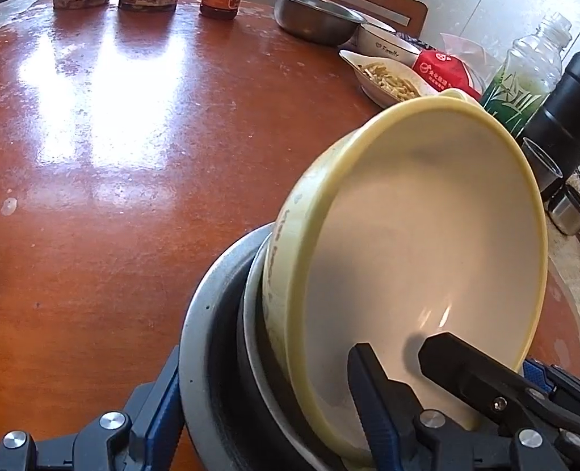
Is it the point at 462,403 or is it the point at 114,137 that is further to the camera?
the point at 114,137

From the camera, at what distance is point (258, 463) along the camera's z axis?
0.280ft

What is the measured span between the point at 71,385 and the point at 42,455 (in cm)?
6.4

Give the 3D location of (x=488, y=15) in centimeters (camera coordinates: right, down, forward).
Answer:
(64.6, -72.8, 82.7)

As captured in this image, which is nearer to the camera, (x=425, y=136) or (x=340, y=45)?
(x=425, y=136)

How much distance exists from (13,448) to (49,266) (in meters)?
0.110

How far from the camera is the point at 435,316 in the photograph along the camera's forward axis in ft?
0.449

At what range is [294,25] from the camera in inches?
19.15

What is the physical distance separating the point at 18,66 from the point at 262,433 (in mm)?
387

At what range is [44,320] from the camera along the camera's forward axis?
124 millimetres

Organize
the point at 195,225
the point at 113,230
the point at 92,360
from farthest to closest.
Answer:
the point at 195,225 > the point at 113,230 > the point at 92,360

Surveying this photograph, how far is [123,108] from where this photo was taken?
23.9 cm

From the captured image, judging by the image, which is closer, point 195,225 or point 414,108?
point 414,108

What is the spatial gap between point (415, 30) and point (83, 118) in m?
1.333

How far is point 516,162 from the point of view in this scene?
10.0cm

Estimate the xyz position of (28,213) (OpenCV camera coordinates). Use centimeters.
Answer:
(-14.5, -1.6, 15.4)

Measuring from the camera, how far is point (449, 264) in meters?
0.135

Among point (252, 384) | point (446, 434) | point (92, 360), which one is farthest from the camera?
point (92, 360)

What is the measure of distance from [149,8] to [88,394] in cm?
52.7

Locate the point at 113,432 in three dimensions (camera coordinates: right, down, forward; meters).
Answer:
(-0.042, 0.046, 0.066)

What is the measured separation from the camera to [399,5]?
107.2cm

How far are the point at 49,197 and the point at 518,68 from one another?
43.9cm

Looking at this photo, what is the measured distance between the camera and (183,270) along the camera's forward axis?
0.167m
